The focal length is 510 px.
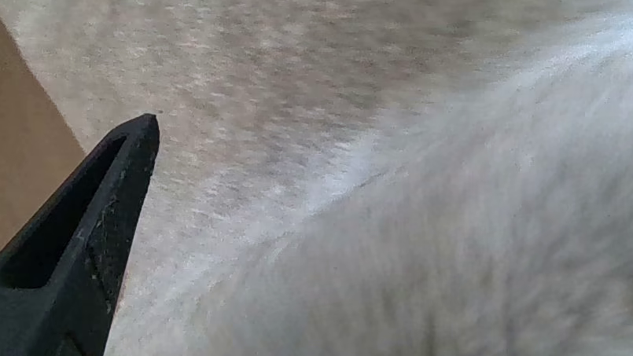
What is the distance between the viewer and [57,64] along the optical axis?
272 millimetres

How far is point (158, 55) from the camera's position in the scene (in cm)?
22.4

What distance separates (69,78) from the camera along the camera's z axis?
0.888 ft

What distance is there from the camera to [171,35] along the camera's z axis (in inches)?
8.47

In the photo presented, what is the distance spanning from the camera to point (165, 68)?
22.4 centimetres
